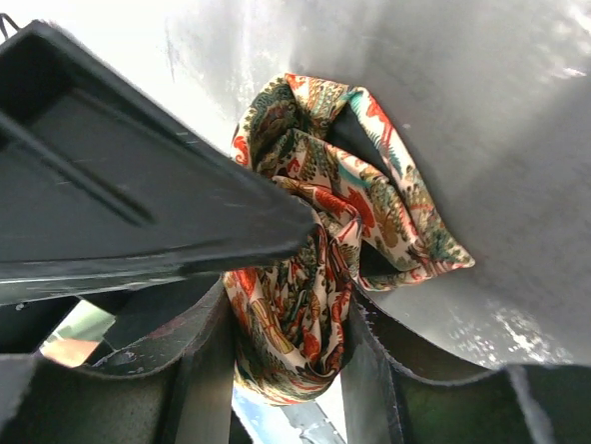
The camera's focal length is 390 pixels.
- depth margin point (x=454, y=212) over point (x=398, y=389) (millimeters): 46
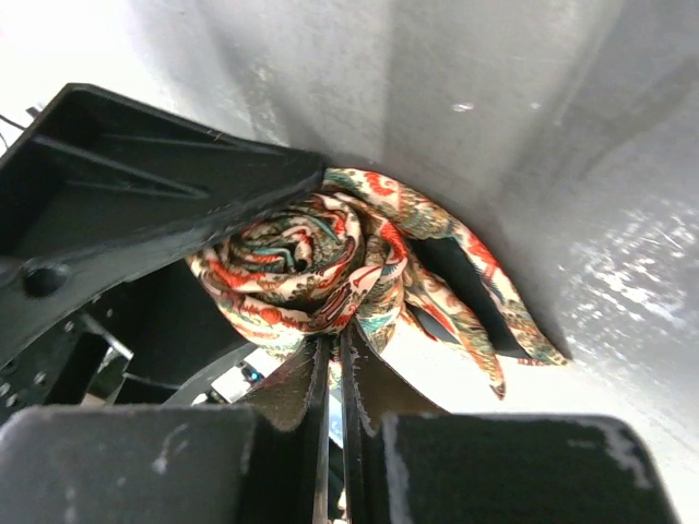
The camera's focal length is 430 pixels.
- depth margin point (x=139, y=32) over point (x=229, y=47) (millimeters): 36
